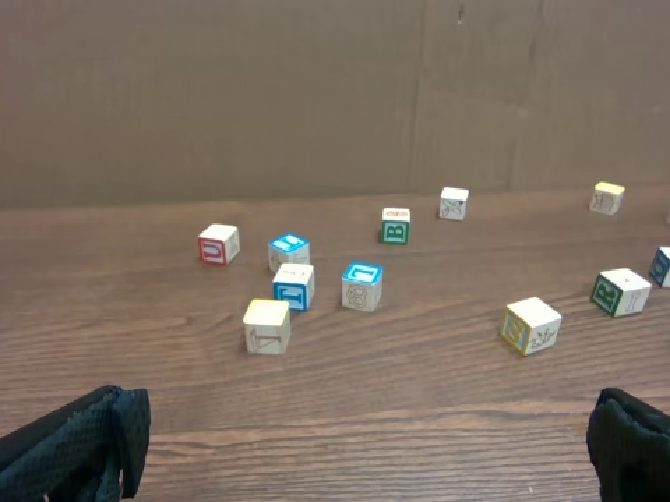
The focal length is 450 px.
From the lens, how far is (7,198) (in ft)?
2.121

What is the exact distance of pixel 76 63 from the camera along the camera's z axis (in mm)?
559

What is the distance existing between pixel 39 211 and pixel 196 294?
324 mm

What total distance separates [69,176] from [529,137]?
0.637 meters

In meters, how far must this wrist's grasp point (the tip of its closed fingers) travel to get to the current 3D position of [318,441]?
0.207

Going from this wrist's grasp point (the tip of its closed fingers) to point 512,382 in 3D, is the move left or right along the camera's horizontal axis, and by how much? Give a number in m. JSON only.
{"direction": "right", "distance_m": 0.127}

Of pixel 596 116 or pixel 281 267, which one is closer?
pixel 281 267

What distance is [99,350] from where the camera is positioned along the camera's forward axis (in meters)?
0.360

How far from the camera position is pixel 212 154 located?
0.615 m

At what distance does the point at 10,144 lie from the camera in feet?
1.992

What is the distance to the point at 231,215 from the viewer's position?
581mm

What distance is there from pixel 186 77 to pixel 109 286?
11.13 inches

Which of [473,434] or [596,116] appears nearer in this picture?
[473,434]

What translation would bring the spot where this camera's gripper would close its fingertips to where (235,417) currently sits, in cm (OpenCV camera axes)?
(-6.8, 7.6, 20.6)

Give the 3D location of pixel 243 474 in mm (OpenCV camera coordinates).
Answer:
(-53, 130, 264)

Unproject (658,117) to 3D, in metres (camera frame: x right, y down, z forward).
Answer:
(0.455, -0.188, 0.618)

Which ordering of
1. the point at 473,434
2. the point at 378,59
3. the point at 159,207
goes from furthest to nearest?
the point at 159,207 → the point at 378,59 → the point at 473,434

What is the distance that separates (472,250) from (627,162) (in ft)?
1.126

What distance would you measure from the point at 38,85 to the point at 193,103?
18.9 cm

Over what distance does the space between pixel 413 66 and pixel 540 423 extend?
0.442 metres

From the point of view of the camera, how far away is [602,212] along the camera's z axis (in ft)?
1.897

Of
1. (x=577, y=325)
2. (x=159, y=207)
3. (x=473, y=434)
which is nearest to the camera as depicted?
(x=473, y=434)

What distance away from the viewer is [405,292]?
0.427 meters

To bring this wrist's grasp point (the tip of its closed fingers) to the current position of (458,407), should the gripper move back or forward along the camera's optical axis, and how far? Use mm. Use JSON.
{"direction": "forward", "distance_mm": 210}

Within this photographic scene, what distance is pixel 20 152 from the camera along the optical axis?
0.613m

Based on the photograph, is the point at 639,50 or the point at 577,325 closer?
the point at 577,325

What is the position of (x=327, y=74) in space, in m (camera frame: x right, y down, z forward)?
(-0.009, -0.221, 0.567)
